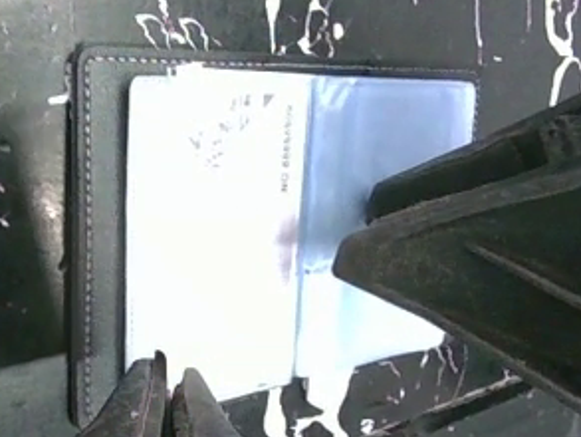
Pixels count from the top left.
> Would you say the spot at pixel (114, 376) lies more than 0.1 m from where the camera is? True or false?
True.
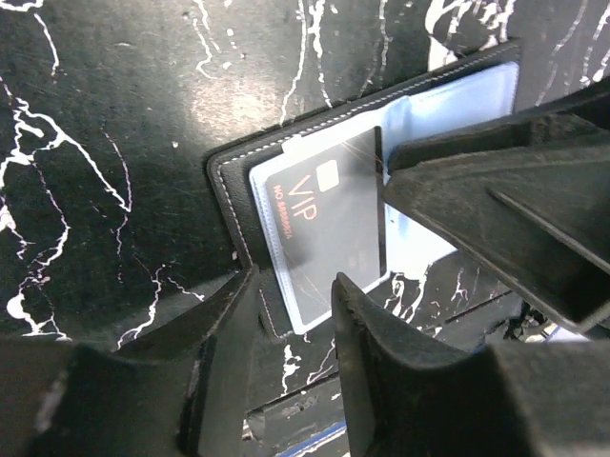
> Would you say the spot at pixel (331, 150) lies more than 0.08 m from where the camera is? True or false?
True.
